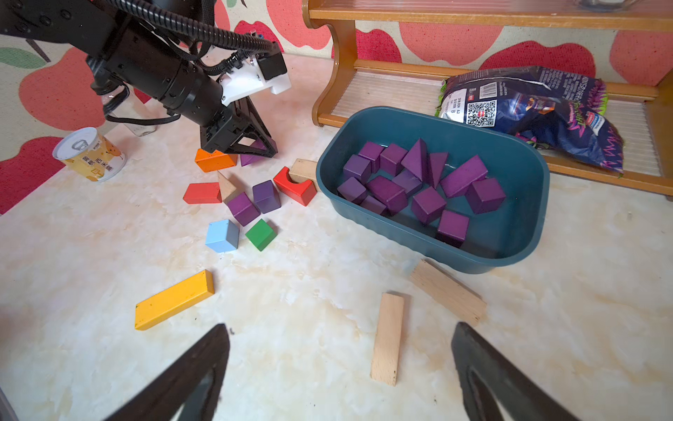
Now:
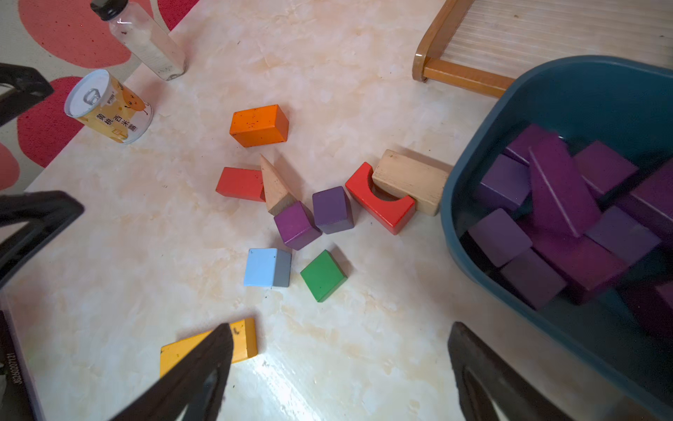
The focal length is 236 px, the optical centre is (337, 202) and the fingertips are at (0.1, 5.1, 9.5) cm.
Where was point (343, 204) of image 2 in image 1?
[272, 189]
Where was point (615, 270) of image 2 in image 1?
[398, 191]
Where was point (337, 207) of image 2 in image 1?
[268, 190]
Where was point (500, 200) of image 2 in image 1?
[352, 174]
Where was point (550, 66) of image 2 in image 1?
[363, 111]
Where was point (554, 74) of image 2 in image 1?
[366, 115]
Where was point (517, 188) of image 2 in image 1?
[360, 168]
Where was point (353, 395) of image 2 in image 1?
[280, 298]
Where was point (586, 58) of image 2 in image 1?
[376, 107]
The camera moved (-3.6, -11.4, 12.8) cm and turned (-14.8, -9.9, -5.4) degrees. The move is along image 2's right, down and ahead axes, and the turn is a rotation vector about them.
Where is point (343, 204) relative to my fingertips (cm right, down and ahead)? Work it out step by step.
Same point in image 1: (272, 189)
Lens distortion: small
Without the rotation = (272, 189) rotated by (14.8, 9.9, 5.4) degrees = (317, 123)
Disparity in y = 123 − 204 = -81 px
Pixels from centre = 123 − 202 = -79 px
Depth = (focal length × move down − pixels from centre × move ahead) ÷ disparity = (236 × (-11.4) − (-79) × 12.8) ÷ (-81) = (-2690.4 − (-1011.2)) ÷ (-81) = -1679.2 ÷ (-81) = 20.7 cm
Right of the camera = (x − centre x) × depth ÷ focal length = (343 − 337) × 20.7 ÷ 236 = 0.5 cm
Down from the camera = (y − centre y) × depth ÷ focal length = (204 − 202) × 20.7 ÷ 236 = 0.2 cm
Offset = (right, down, depth) − fingertips = (0.5, 0.2, 20.7) − (0.1, 5.1, 9.5) = (0.4, -4.9, 11.2) cm
If I closed now, would that point be between the fingertips? no
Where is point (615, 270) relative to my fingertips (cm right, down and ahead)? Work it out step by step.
Same point in image 1: (398, 191)
Lens distortion: small
Without the rotation = (398, 191) rotated by (14.8, 9.9, 5.4) degrees = (452, 134)
Disparity in x = 452 − 615 = -163 px
Pixels from centre = 452 − 337 = 115 px
Depth = (focal length × move right − pixels from centre × move ahead) ÷ disparity = (236 × (-3.6) − 115 × 12.8) ÷ (-163) = (-849.6 − 1472) ÷ (-163) = -2321.6 ÷ (-163) = 14.2 cm
Right of the camera ≈ 16.7 cm
Down from the camera ≈ 3.9 cm
Offset = (right, down, depth) − fingertips = (16.7, 3.9, 14.2) − (0.1, 5.1, 9.5) = (16.6, -1.2, 4.7) cm
If I closed now, would that point be between the fingertips? no
